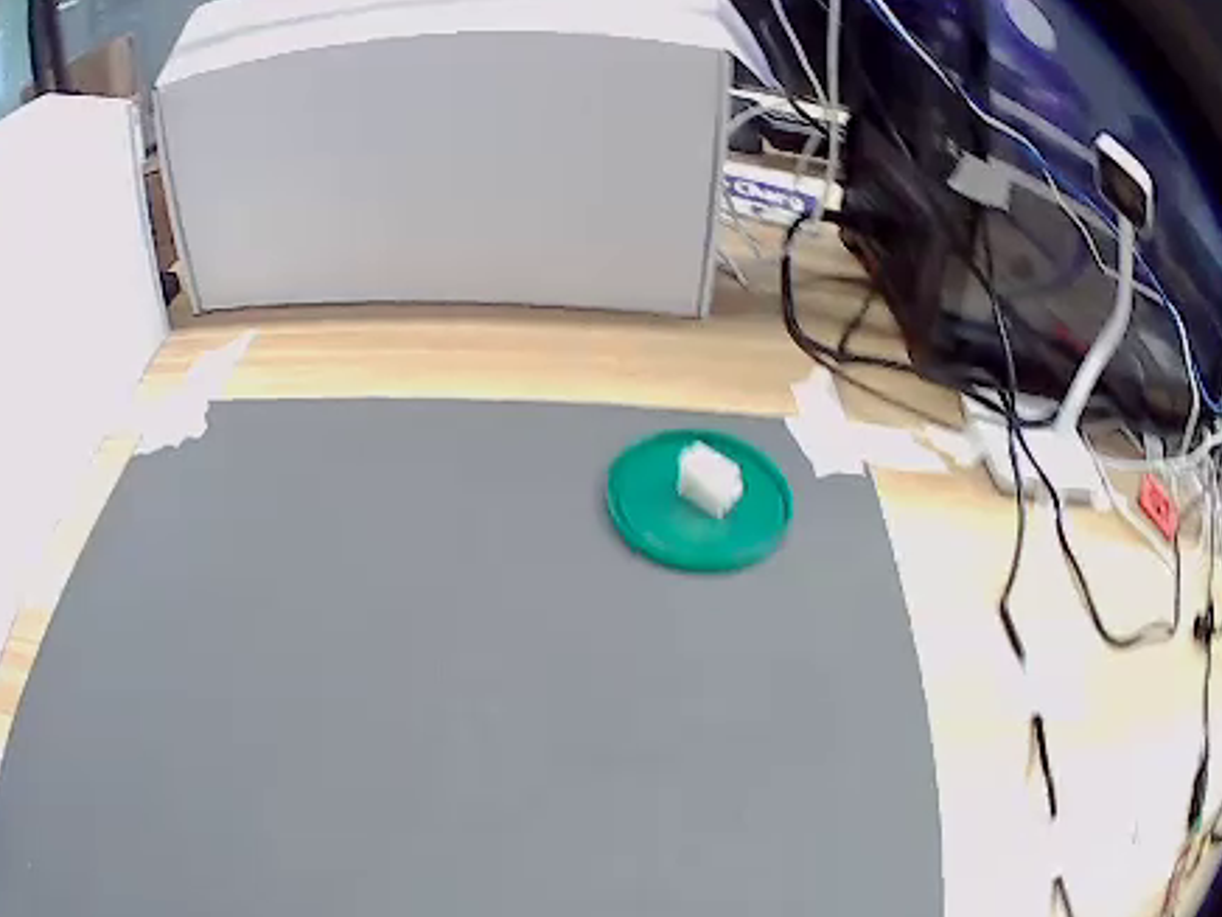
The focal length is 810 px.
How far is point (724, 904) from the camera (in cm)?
22.8
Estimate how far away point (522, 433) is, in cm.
39.1
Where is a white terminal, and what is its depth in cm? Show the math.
Pixel: (710, 478)
Edges: (678, 461), (738, 498)
Size in pixels = √((738 - 678)² + (498 - 461)²) = 70 px
Actual size ≈ 3.2 cm
Depth = focal length · actual size / size in pixels = 810 · 3.2 / 70 = 37.0 cm
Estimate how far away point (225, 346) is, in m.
0.465
